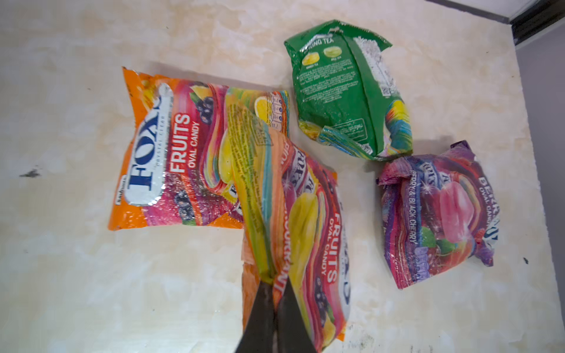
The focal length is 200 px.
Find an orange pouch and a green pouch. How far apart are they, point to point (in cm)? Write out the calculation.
Orange pouch: at (175, 186), depth ≈ 15.8 cm
Green pouch: at (352, 109), depth ≈ 19.5 cm
Difference in the image plane ≈ 17.0 cm
Depth difference = 19.5 − 15.8 = 3.7 cm
Total distance = √(difference in the image plane² + depth difference²) = √(17.0² + 3.7²) = 17.4 cm
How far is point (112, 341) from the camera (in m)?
0.159
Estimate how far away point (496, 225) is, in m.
0.203
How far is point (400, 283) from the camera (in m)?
0.194
